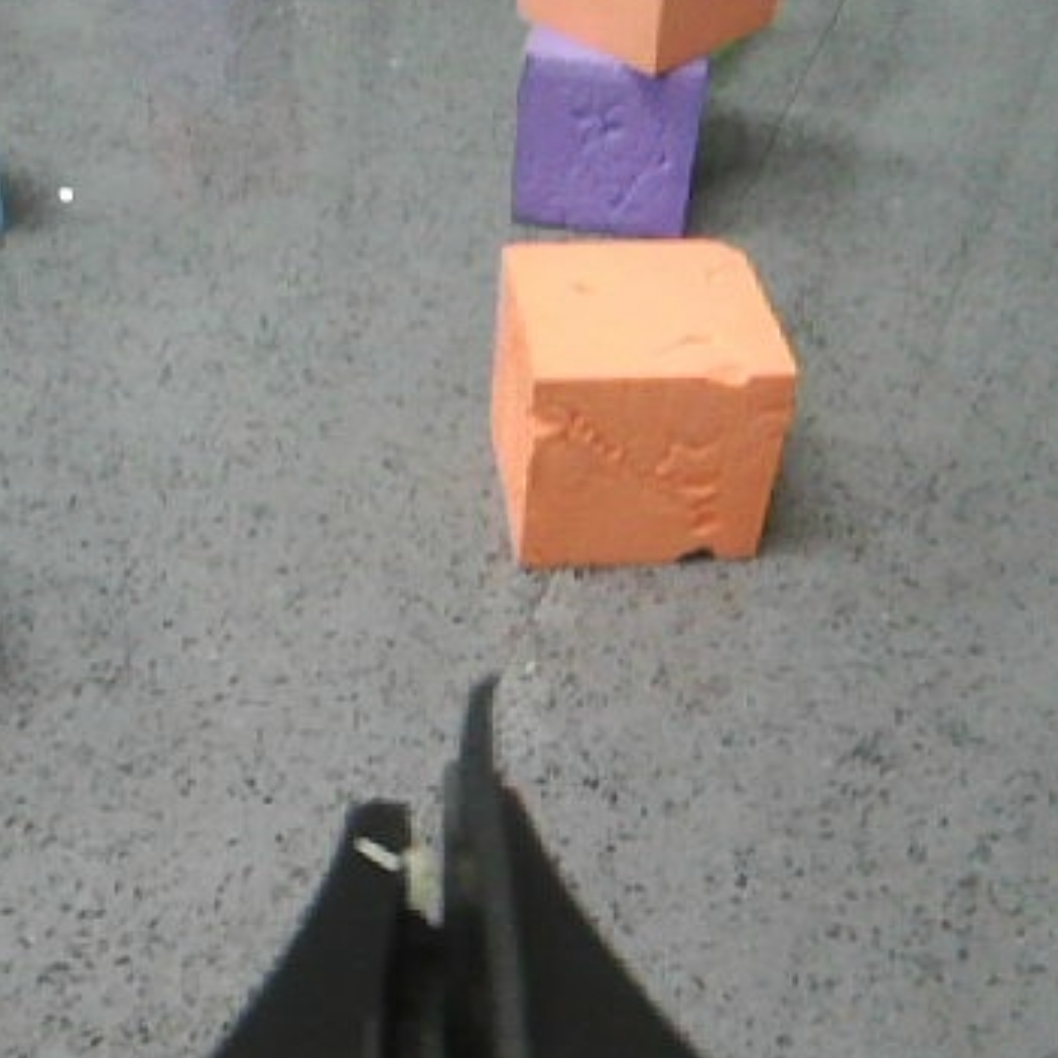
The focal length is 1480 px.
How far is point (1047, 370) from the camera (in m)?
0.452
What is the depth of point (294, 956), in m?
0.089
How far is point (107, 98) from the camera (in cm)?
57.8
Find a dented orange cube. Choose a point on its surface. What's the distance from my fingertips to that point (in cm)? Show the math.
Where the fingertips would meet: at (449, 911), depth ≈ 11.7 cm
Dented orange cube: at (645, 364), depth ≈ 34.6 cm
Ahead = object depth − fingertip depth = 34.6 − 11.7 = 22.9 cm
Right of the fingertips ≈ 5.2 cm
Down from the fingertips ≈ -6.4 cm
Distance = √(ahead² + right² + down²) = √(22.9² + 5.2² + (-6.4)²) = 24.3 cm
